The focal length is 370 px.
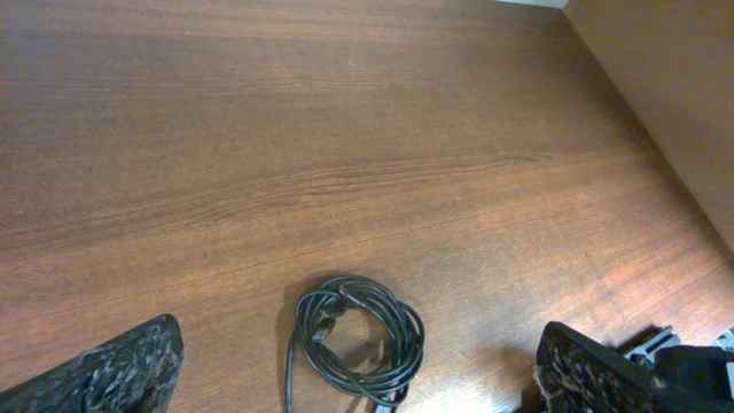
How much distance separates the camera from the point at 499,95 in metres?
0.705

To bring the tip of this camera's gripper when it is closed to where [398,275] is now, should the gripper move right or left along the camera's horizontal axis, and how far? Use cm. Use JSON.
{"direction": "right", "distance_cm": 3.9}

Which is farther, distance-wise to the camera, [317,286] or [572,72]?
[572,72]

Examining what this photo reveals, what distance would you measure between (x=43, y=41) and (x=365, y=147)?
15.66 inches

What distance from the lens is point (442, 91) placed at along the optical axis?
2.125 ft

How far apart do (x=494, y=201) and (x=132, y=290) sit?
487 millimetres

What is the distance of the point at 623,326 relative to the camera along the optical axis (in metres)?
0.568

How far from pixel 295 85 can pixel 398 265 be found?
0.959 feet

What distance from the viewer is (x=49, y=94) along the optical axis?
1.314 feet

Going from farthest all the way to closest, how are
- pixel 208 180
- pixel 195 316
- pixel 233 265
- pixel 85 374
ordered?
pixel 208 180
pixel 233 265
pixel 195 316
pixel 85 374

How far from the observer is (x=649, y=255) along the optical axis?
0.667 meters

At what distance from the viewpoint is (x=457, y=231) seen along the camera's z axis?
0.525 meters

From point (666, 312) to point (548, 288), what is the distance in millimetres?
254

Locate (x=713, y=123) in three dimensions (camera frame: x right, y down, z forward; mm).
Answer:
(713, -173, 761)

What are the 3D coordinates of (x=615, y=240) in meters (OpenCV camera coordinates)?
(0.433, 0.058, 0.647)

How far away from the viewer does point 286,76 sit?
53.3 centimetres

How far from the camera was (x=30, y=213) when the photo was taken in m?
0.347

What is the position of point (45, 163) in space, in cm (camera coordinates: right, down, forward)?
(-32.4, -4.4, 37.0)

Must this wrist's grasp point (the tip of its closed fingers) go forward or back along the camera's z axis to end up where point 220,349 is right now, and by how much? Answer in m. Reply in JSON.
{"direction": "forward", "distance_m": 0.261}

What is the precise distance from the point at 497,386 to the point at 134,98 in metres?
0.551

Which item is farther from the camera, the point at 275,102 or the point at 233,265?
the point at 275,102

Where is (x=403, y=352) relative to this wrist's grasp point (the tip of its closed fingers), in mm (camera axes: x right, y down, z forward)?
(38, 121, 299)

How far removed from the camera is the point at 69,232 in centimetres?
35.1

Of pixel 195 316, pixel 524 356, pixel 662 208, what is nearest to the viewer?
pixel 195 316

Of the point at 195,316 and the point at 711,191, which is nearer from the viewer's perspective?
the point at 195,316

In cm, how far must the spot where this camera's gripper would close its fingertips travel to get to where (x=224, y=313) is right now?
31.9

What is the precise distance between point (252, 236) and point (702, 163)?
929mm
